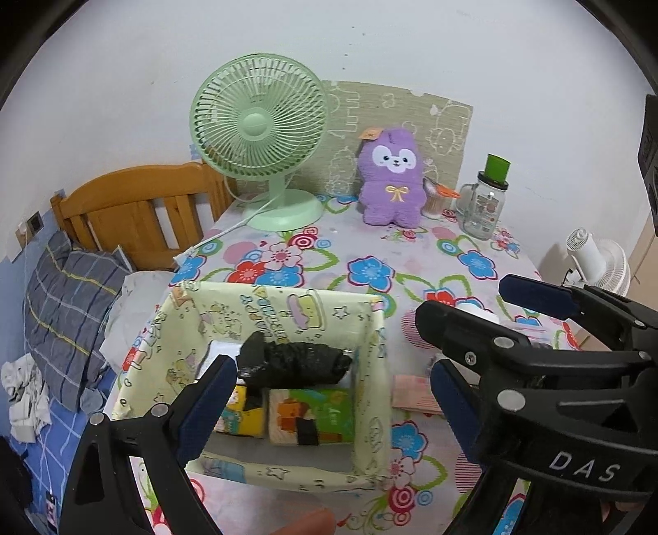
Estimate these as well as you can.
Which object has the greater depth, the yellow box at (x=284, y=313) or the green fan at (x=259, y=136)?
green fan
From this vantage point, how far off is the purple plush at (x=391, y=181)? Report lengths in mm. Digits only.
456
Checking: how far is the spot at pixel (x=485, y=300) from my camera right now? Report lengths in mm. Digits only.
358
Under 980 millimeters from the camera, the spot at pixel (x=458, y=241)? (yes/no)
Yes.
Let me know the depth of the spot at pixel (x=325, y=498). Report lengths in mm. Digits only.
169
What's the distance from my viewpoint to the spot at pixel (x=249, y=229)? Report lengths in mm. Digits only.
477
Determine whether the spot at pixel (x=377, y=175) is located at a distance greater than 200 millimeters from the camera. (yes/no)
Yes.
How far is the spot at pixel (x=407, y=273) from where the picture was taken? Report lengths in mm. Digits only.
397
